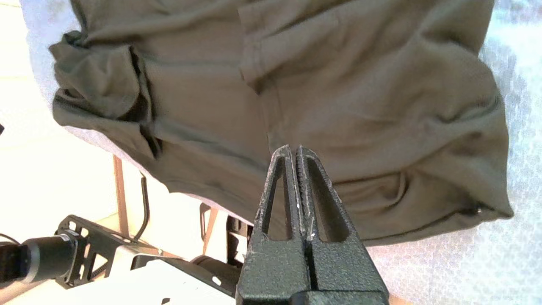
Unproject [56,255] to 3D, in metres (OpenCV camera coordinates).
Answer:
(-0.411, 0.193, 0.533)

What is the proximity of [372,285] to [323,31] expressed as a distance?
0.547 feet

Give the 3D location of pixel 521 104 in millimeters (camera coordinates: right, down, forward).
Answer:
(154, -31, 161)

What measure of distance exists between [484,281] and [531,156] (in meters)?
0.102

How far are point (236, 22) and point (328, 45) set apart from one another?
94mm

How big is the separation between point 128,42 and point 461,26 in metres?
0.325

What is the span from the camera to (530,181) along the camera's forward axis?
0.546 ft

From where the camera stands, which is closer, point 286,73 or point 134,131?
point 286,73

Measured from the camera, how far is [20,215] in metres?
1.176

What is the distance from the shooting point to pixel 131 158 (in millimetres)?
387

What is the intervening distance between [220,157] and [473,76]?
21.4cm

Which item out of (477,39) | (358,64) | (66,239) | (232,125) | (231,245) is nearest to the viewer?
(477,39)

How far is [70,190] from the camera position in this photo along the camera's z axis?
1.325 metres

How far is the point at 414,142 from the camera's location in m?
0.173

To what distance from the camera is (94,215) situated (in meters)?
1.463

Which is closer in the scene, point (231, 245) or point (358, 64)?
point (358, 64)

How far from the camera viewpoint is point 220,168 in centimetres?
29.2

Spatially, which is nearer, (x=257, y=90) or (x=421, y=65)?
(x=421, y=65)

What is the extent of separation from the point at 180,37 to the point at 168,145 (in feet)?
0.400

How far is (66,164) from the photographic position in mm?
1275

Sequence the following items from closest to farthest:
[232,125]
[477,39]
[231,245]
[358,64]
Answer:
[477,39], [358,64], [232,125], [231,245]

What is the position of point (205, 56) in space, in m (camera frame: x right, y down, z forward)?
(-0.061, -0.098, 0.268)

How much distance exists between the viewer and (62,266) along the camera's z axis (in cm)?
54.1
